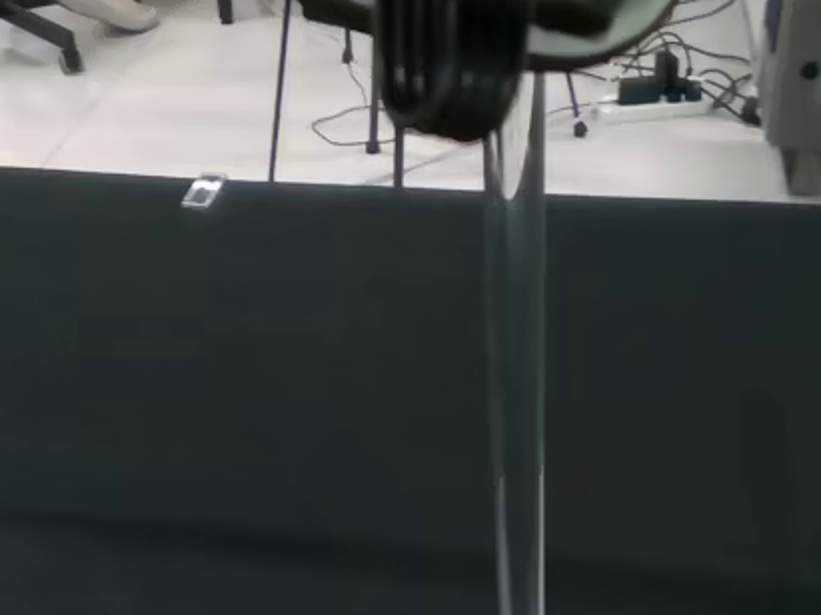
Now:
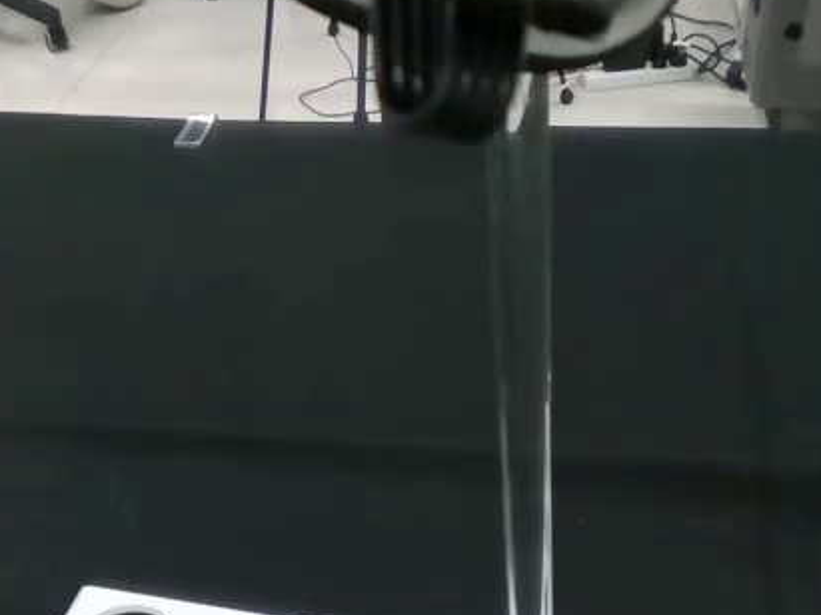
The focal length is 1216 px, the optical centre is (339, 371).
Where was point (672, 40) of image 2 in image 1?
[687, 75]
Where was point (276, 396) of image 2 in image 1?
[278, 484]
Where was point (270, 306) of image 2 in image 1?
[274, 384]
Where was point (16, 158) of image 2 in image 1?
[21, 217]
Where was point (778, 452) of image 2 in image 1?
[793, 560]
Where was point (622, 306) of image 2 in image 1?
[634, 393]
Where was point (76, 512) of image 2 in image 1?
[69, 608]
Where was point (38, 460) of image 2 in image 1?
[32, 549]
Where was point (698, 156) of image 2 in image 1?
[713, 231]
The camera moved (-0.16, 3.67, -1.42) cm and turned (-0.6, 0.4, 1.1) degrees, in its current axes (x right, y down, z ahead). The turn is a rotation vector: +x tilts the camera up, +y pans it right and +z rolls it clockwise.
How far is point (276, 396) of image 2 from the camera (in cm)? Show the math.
Same point in image 1: (278, 484)
Lens distortion: small
Corrected for the turn = (278, 484) rotated by (0.6, -0.4, -1.1) degrees = (272, 472)
Shift in y = 472 − 396 = 76 px
Pixels from centre = 472 − 371 = 101 px
Depth = (focal length × move down − pixels from centre × move ahead) ÷ shift = (1216 × 3.67 − 101 × (-1.42)) ÷ 76 = (4462.72 − (-143.42)) ÷ 76 = 4606.14 ÷ 76 = 60.6 cm
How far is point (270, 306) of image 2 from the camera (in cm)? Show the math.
Same point in image 1: (274, 384)
Lens distortion: small
Corrected for the turn = (274, 384) rotated by (0.6, -0.4, -1.1) degrees = (266, 373)
Shift in y = 373 − 306 = 67 px
Pixels from centre = 373 − 371 = 2 px
Depth = (focal length × move down − pixels from centre × move ahead) ÷ shift = (1216 × 3.67 − 2 × (-1.42)) ÷ 67 = (4462.72 − (-2.84)) ÷ 67 = 4465.56 ÷ 67 = 66.7 cm
